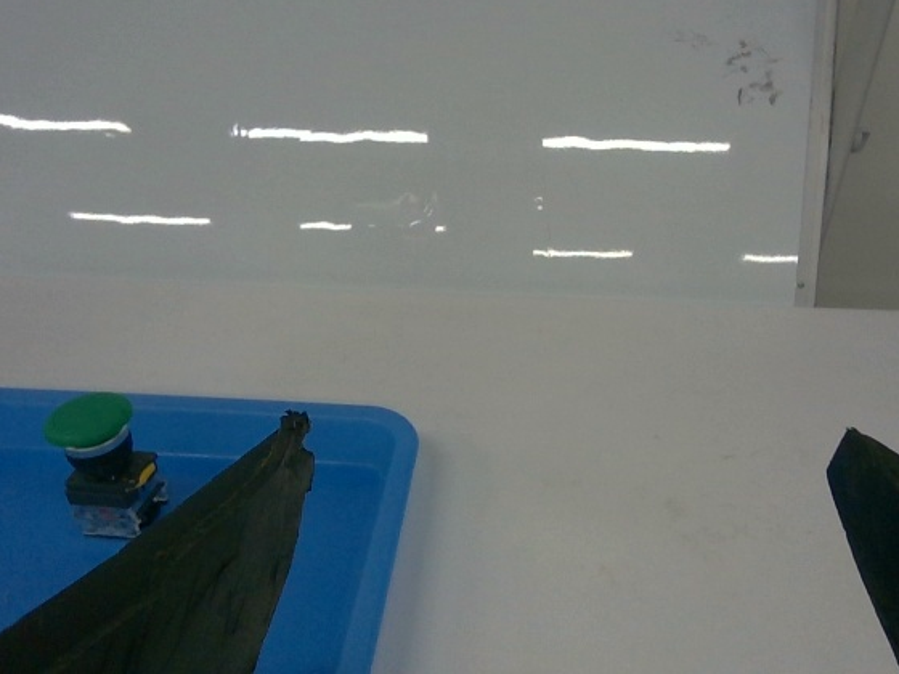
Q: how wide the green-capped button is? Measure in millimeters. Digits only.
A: 39
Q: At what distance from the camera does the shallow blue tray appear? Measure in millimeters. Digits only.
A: 312
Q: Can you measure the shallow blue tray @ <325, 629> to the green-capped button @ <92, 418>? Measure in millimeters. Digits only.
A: 157
